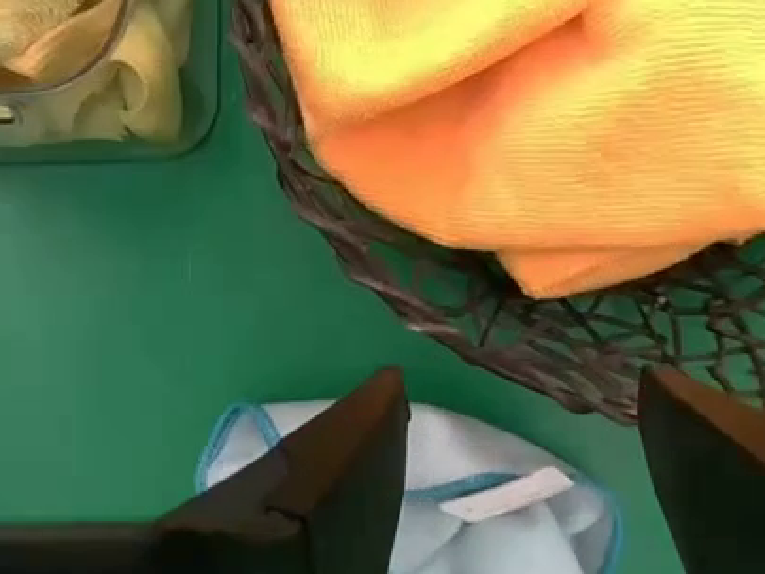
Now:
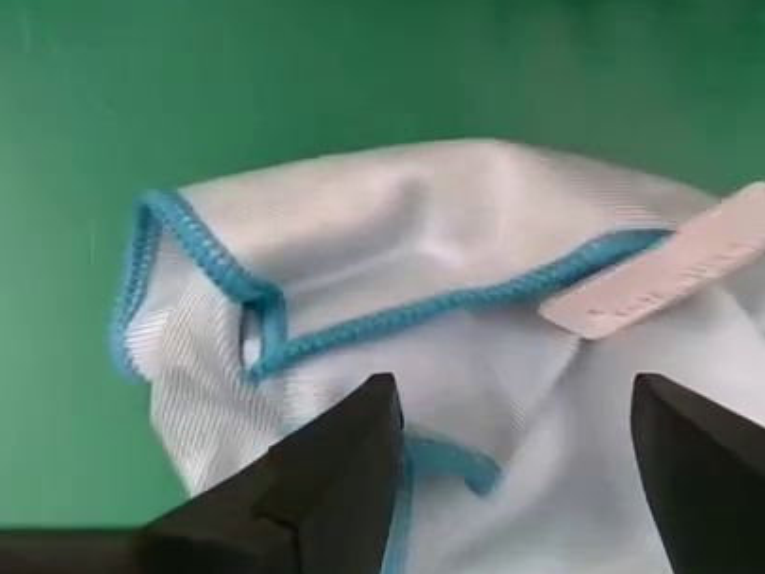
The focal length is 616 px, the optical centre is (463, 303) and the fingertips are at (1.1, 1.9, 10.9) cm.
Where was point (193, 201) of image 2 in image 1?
[268, 410]
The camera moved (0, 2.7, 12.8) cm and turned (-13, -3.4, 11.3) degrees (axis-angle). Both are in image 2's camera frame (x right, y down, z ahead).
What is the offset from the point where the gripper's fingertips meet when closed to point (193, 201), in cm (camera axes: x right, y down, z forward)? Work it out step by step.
Same point in image 1: (268, 410)
Lens distortion: small
Corrected for the turn = (268, 410) rotated by (13, 3.4, -11.3) degrees = (321, 301)
Parallax in x = 321 - 193 = 128 px
Pixels from centre = 321 - 463 = -142 px
Depth = (focal length * move right - pixels from centre * move ahead) / parallax = (616 * 0 - (-142) * 12.8) / 128 = (0 - (-1817.6)) / 128 = 1817.6 / 128 = 14.2 cm
Right of the camera = (x - centre x) * depth / focal length = (193 - 463) * 14.2 / 616 = -6.2 cm
Down from the camera = (y - centre y) * depth / focal length = (201 - 303) * 14.2 / 616 = -2.4 cm
Offset = (right, down, depth) - fingertips = (-6.2, -2.4, 14.2) - (1.1, 1.9, 10.9) = (-7.3, -4.3, 3.3) cm
Would the fingertips close on that exact spot? no
